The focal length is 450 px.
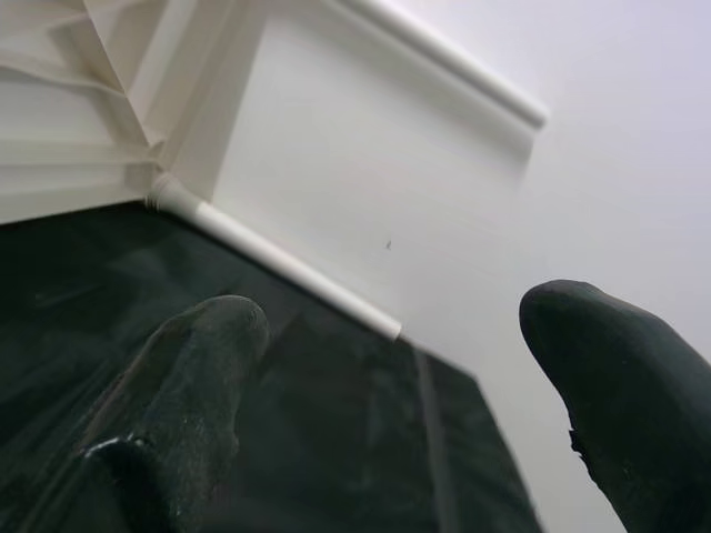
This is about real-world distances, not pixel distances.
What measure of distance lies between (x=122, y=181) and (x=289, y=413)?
31.0cm

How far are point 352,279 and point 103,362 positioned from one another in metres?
0.366

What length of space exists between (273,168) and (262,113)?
2.78 inches

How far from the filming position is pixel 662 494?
0.062 m

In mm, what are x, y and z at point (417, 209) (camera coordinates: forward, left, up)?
(592, -82, 64)

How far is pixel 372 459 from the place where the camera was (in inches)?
13.75

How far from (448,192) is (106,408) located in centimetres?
55.8

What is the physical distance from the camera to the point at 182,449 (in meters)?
0.061

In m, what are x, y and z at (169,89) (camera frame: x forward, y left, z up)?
(0.460, 0.188, 0.171)

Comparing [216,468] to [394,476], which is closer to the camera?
[216,468]

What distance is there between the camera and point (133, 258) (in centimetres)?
41.8

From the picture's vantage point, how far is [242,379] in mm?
84

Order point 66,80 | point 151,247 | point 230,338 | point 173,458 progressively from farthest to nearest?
point 151,247 → point 66,80 → point 230,338 → point 173,458

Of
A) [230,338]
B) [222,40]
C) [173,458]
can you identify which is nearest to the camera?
[173,458]

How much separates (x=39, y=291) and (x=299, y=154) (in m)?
0.356

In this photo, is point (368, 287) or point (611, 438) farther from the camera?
point (368, 287)

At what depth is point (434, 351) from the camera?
0.619 m

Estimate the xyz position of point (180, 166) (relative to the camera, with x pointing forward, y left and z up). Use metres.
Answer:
(0.608, 0.233, 0.124)

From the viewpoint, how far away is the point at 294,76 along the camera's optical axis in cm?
57.6

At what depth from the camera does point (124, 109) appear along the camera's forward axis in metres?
0.408

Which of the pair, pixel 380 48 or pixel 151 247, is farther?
pixel 380 48

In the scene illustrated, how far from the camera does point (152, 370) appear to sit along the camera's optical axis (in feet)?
0.209

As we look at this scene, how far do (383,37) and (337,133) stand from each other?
0.126m
